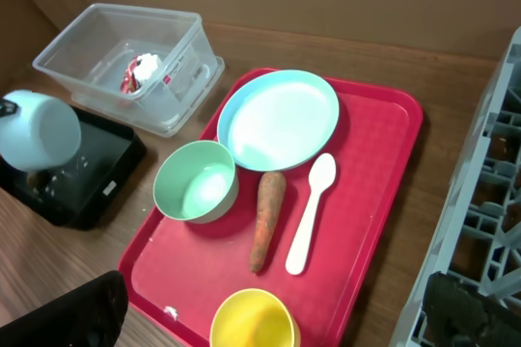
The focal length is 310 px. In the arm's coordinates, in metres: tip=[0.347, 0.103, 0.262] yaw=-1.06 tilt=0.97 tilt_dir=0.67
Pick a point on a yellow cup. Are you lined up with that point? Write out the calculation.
Yellow cup: pixel (250, 323)
Going straight down, the gripper lands at: (336, 333)
Gap right in the image ≈ -0.080 m
Gap up in the image ≈ 0.008 m
Image right, in the arm's axes = (cos(yaw), sin(yaw)) = (cos(-1.06), sin(-1.06)) = (0.489, -0.872)
Image up, in the arm's axes = (-sin(yaw), cos(yaw)) = (0.872, 0.489)
Move = gap right × image right + gap up × image up = -0.080 × (0.489, -0.872) + 0.008 × (0.872, 0.489) = (-0.032, 0.074) m
New position = tip + move = (0.347, 0.103) + (-0.032, 0.074) = (0.315, 0.177) m
Distance to move = √((-0.032)² + 0.074²) = 0.081 m
Lined up (within 0.02 m)? 0.081 ≥ 0.02, so no
